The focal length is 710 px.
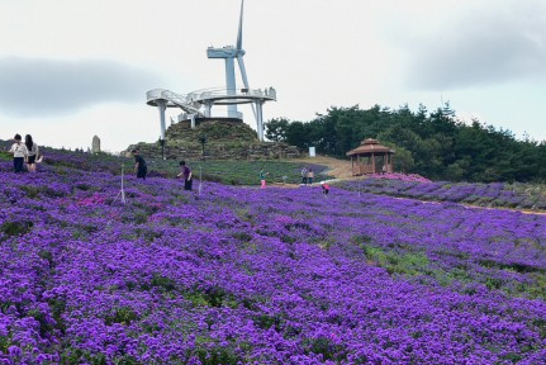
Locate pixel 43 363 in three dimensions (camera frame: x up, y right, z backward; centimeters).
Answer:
(-226, -284, -890)

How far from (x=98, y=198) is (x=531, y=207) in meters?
35.6

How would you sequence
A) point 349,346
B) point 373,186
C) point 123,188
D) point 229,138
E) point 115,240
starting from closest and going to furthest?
1. point 349,346
2. point 115,240
3. point 123,188
4. point 373,186
5. point 229,138

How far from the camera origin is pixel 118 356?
9.62 metres

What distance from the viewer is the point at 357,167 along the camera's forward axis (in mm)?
68862

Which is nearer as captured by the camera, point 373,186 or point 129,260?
point 129,260

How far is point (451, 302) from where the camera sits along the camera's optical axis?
1629 cm

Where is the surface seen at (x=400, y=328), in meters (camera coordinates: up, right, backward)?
(-2.82, 2.47, -13.29)

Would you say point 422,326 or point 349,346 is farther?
point 422,326

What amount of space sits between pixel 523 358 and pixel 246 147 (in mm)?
66297

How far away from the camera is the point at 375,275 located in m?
18.7

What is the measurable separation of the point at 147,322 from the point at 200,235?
8544 mm

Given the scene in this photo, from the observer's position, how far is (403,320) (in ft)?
46.1

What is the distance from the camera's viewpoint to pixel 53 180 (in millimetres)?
25570

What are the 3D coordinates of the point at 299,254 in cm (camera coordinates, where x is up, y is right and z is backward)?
(-210, 79, -2042)

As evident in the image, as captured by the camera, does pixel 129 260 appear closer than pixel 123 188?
Yes

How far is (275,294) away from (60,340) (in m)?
5.22

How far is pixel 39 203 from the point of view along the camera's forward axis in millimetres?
20181

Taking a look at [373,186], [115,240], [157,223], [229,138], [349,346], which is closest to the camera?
[349,346]

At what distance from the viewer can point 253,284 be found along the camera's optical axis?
49.2ft

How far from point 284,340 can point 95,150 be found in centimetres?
5086

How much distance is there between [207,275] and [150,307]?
293 cm

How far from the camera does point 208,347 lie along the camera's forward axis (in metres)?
10.2
